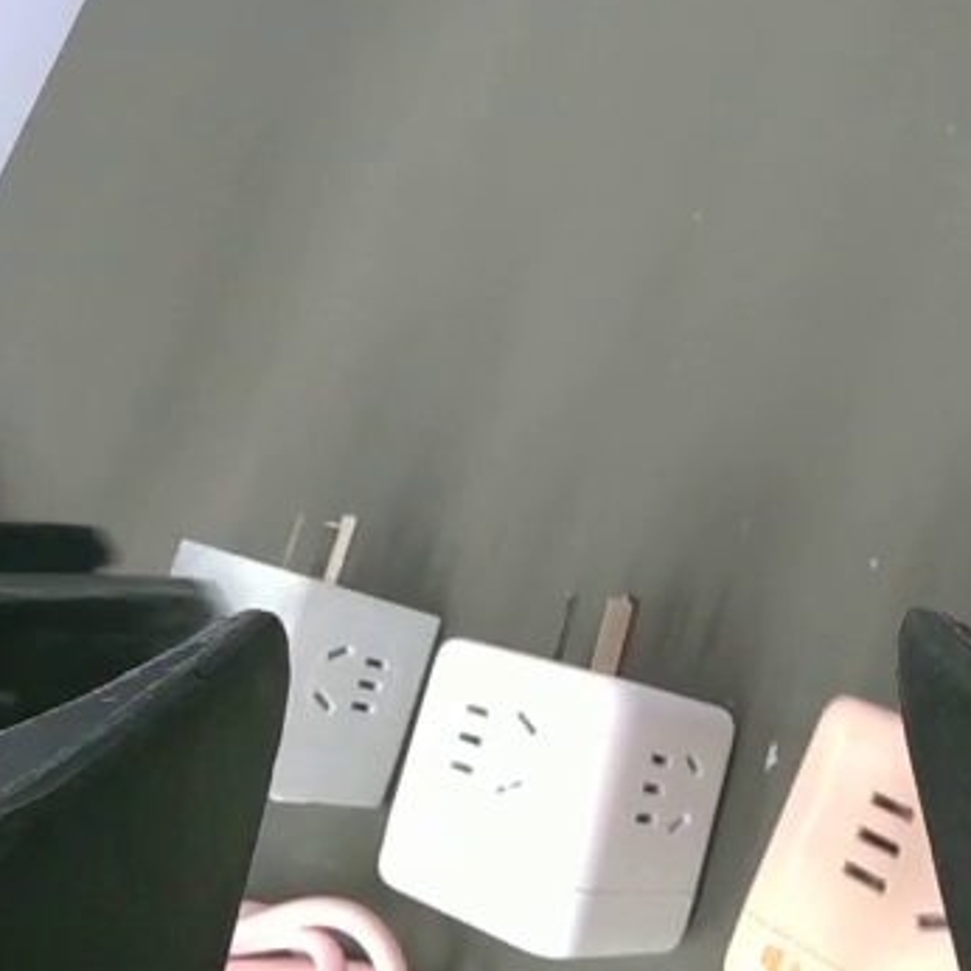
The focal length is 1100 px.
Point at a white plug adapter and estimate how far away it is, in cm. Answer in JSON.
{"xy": [554, 806], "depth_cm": 22.5}
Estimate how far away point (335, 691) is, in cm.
30.0
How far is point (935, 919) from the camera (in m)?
0.176
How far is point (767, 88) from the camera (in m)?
0.324
